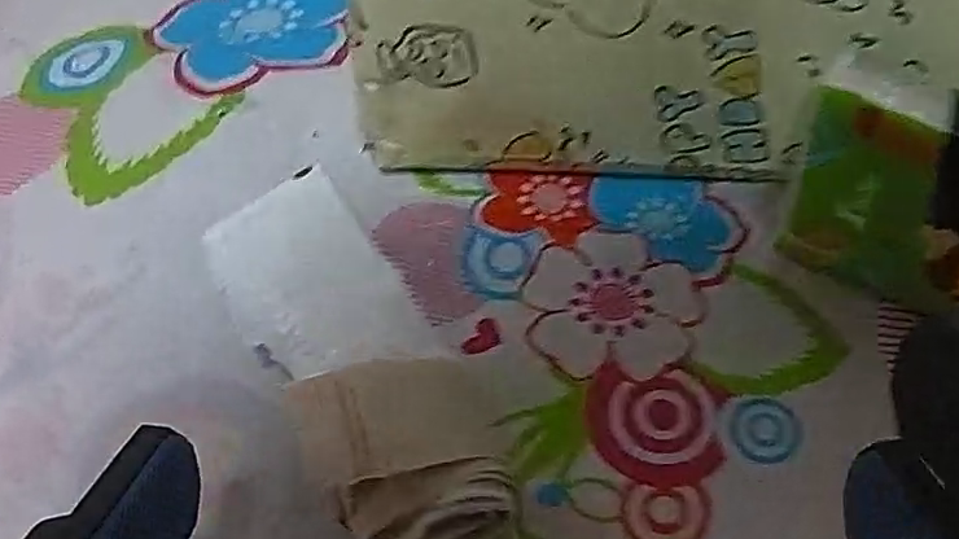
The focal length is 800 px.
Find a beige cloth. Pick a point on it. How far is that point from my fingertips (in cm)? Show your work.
Where the fingertips would meet: pixel (515, 416), depth ~ 13.1 cm
Beige cloth: pixel (412, 476), depth ~ 12.8 cm
Forward = object depth - fingertip depth = 12.8 - 13.1 = -0.3 cm
Right of the fingertips ~ -1.7 cm
Down from the fingertips ~ 1.0 cm
Straight-line distance = sqrt(forward**2 + right**2 + down**2) = sqrt((-0.3)**2 + (-1.7)**2 + 1.0**2) = 2.0 cm
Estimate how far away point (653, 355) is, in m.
0.165
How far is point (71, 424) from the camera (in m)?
0.145
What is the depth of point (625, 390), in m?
0.159
